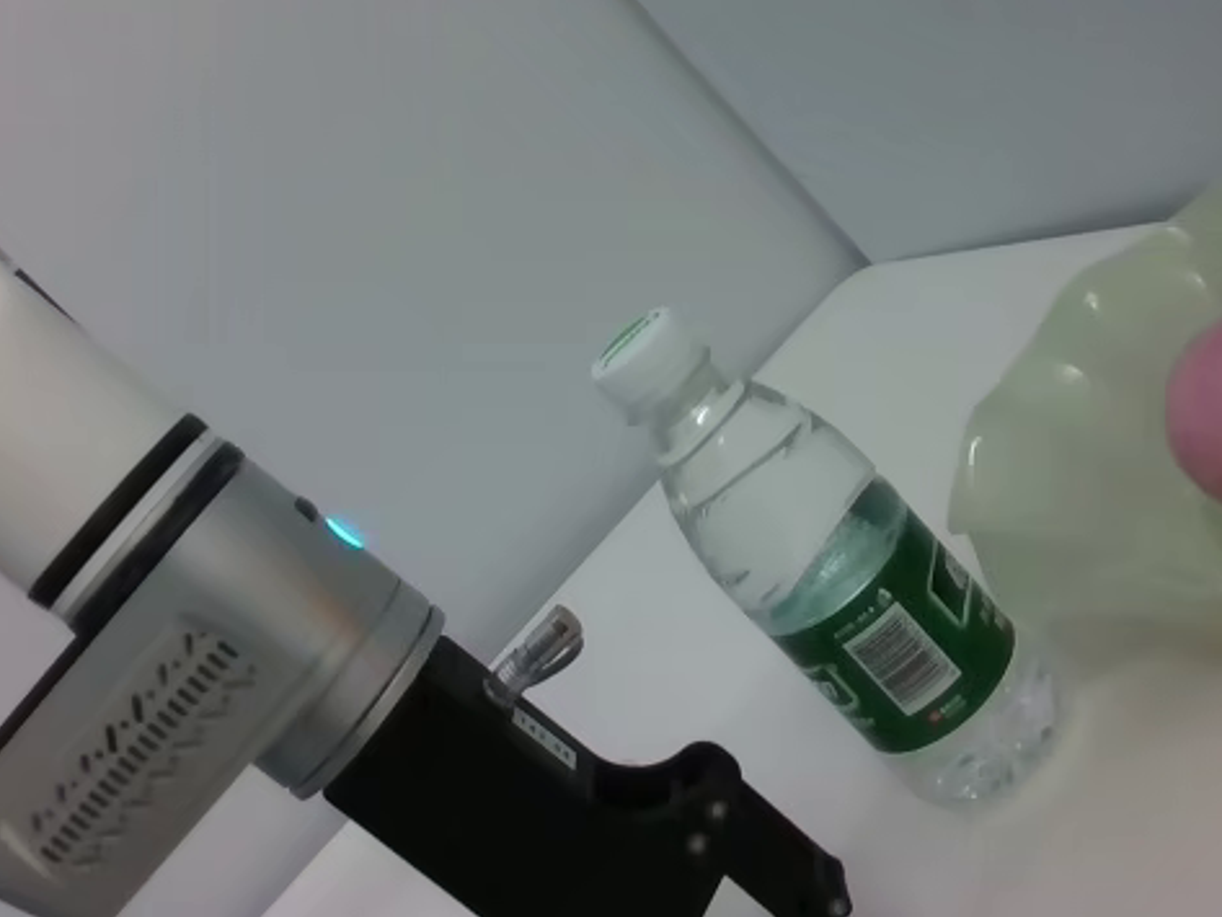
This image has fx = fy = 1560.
The camera is separated from the bottle by 17.9 inches.
For the bottle, the width is 2.3 inches.
The real-world length of the bottle comes to approximately 7.1 inches.
